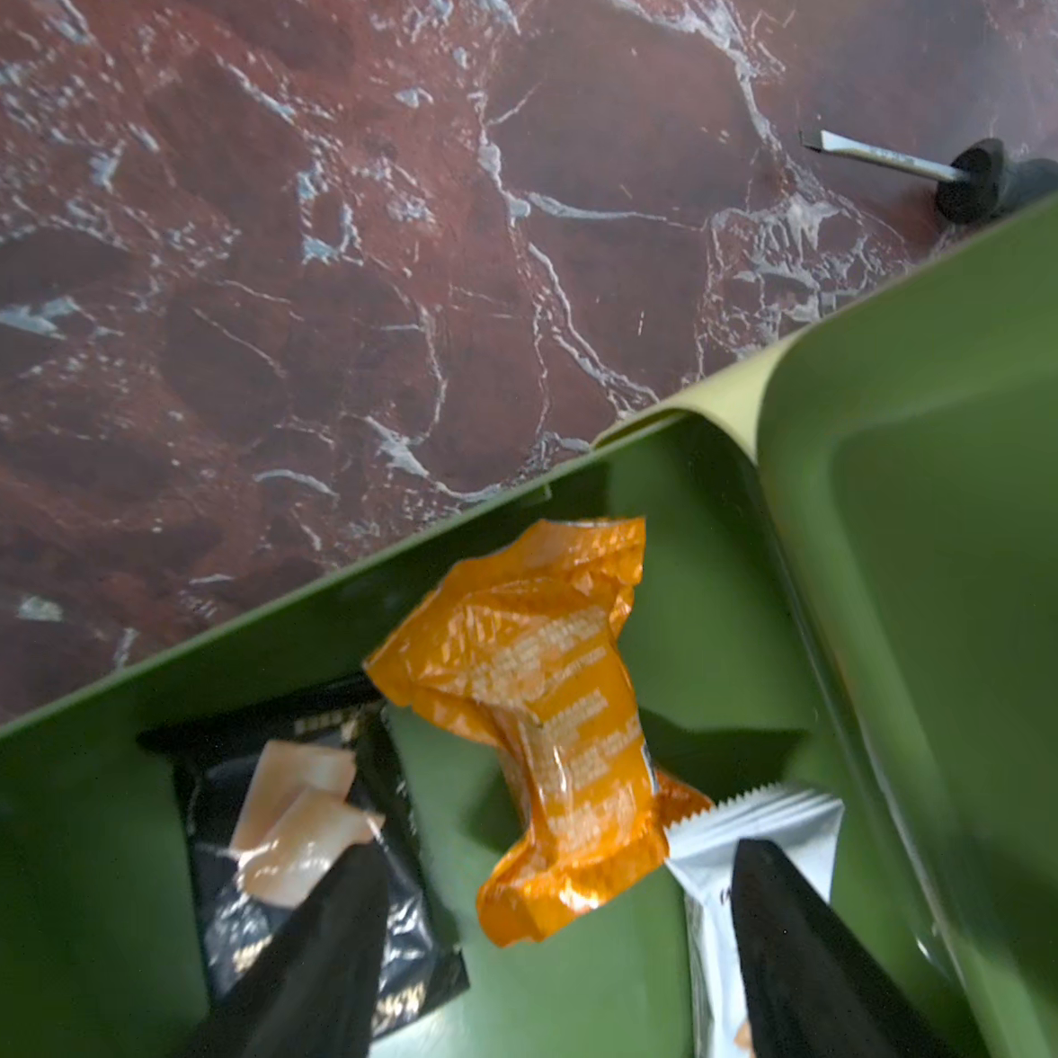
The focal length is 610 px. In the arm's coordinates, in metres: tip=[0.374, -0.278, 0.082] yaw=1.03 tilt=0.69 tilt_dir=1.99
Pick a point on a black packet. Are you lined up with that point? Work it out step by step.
Black packet: at (329, 715)
Going straight down, the gripper lands at: (455, 764)
Error right in the picture ~ -0.030 m
Error up in the picture ~ 0.016 m
Picture right, in the arm's axes = (cos(yaw), sin(yaw)) = (cos(1.03), sin(1.03)) = (0.515, 0.857)
Picture up, in the arm's axes = (-sin(yaw), cos(yaw)) = (-0.857, 0.515)
Move = error right * picture right + error up * picture up = -0.030 * (0.515, 0.857) + 0.016 * (-0.857, 0.515) = (-0.029, -0.017) m
Goal = tip + move = (0.374, -0.278) + (-0.029, -0.017) = (0.345, -0.295) m
Distance to move = sqrt((-0.029)**2 + (-0.017)**2) = 0.034 m
Lined up (within 0.02 m)? 0.034 >= 0.02, so no
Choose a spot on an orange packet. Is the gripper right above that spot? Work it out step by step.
Orange packet: at (502, 663)
Going straight down, the gripper lands at: (455, 764)
Error right in the picture ~ 0.005 m
Error up in the picture ~ 0.025 m
Picture right, in the arm's axes = (cos(yaw), sin(yaw)) = (cos(1.03), sin(1.03)) = (0.515, 0.857)
Picture up, in the arm's axes = (-sin(yaw), cos(yaw)) = (-0.857, 0.515)
Move = error right * picture right + error up * picture up = 0.005 * (0.515, 0.857) + 0.025 * (-0.857, 0.515) = (-0.019, 0.017) m
Goal = tip + move = (0.374, -0.278) + (-0.019, 0.017) = (0.355, -0.261) m
Distance to move = sqrt((-0.019)**2 + 0.017**2) = 0.025 m
Lined up (within 0.02 m)? 0.025 >= 0.02, so no
